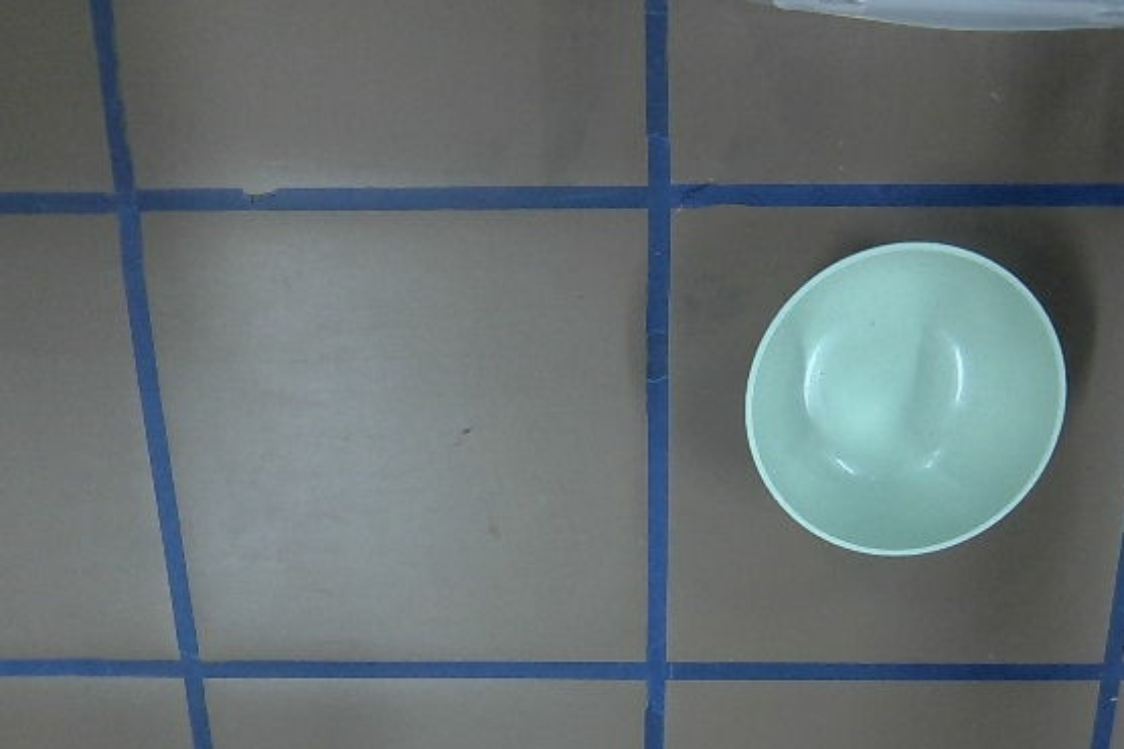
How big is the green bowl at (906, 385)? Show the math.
True size ≈ 13.4 cm
Edges: (746, 399), (1064, 399)
Apparent size = 1064 - 746 = 318 px
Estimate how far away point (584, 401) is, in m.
0.454
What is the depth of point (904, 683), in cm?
49.3
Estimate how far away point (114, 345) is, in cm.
44.7
